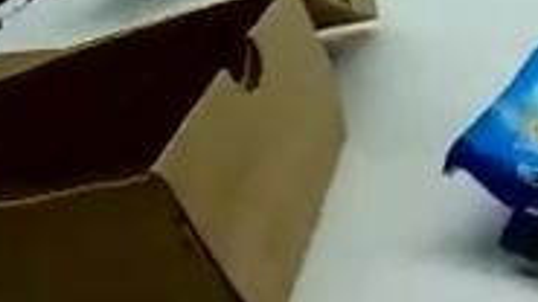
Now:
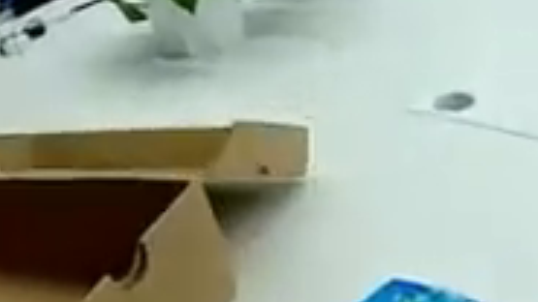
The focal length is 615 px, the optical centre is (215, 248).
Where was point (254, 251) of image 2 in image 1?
[352, 93]
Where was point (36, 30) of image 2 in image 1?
out of view
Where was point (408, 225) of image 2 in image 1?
[499, 35]
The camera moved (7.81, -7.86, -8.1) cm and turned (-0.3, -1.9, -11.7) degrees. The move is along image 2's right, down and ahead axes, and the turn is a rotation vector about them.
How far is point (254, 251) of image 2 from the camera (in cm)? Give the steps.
Same point in image 1: (352, 93)
Lens distortion: too large to triangulate
Estimated depth ≈ 43.9 cm
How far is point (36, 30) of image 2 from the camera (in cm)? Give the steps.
Same point in image 1: out of view, so can't triangulate
Estimated depth ≈ 139.0 cm
